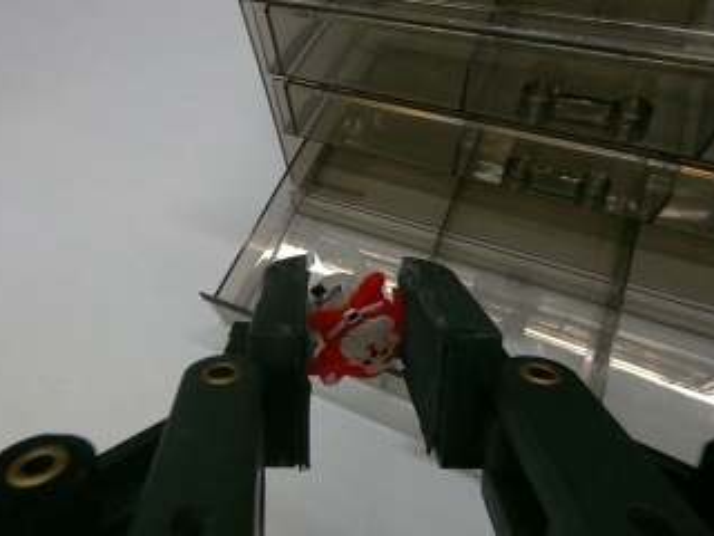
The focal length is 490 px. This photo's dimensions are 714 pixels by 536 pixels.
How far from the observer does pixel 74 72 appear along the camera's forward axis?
1.069ft

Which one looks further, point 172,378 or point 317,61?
point 172,378

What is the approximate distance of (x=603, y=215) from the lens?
22.7 centimetres

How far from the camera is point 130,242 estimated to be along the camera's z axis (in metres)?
0.24

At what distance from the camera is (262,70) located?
0.626 ft

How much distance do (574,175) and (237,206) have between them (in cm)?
15.8

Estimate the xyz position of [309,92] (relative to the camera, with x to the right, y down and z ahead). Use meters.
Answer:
(-0.019, -0.070, 0.192)

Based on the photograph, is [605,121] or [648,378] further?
[648,378]

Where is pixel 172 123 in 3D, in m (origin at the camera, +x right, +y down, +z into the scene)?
(-0.113, -0.089, 0.289)

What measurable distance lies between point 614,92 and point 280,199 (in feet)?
0.45

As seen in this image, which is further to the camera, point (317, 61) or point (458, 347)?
point (317, 61)

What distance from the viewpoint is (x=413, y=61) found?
16.2cm

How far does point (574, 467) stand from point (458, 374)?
0.02 m

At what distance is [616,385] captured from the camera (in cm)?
19.1

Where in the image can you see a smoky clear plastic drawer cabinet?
(512,90)

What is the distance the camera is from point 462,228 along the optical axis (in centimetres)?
23.0

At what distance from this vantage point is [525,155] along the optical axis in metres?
0.18

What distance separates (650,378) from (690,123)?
0.315 feet
